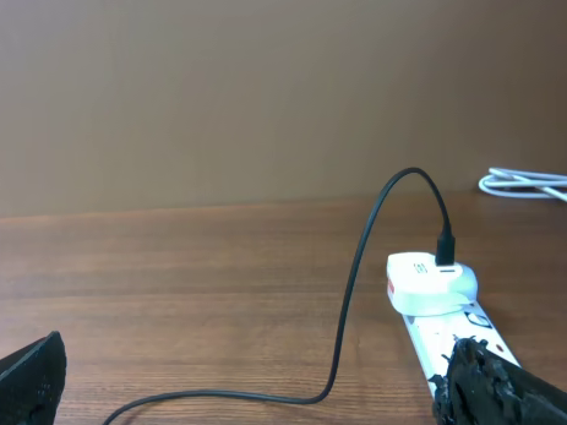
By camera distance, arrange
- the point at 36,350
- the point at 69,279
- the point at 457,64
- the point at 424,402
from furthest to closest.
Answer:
the point at 457,64, the point at 69,279, the point at 424,402, the point at 36,350

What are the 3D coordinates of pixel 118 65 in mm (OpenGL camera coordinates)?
(-233, 207, -541)

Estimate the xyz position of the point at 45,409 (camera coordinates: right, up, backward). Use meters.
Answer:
(-0.052, -0.043, -0.083)

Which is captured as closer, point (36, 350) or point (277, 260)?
point (36, 350)

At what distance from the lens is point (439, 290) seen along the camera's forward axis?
1.096 ft

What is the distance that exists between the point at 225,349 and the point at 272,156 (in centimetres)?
33.5

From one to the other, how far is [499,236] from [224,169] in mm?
385

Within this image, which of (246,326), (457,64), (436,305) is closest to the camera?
(436,305)

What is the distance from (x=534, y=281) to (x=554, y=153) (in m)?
0.29

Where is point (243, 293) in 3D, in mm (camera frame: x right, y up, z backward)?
(-43, -86, -420)

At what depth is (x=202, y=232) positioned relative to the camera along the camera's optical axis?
1.814 ft

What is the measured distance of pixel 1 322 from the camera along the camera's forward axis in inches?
15.42

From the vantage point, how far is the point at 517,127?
595 mm

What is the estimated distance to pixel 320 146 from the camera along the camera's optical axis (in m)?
0.60

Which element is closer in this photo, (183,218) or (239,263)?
(239,263)

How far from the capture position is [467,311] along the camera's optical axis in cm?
34.1

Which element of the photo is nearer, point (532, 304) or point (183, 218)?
point (532, 304)

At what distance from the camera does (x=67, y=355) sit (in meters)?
0.34

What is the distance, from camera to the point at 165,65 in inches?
21.39

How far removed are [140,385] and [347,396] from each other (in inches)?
6.45

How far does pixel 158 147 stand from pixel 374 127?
0.32m

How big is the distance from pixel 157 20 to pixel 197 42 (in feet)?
0.19

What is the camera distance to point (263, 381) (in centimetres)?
31.4
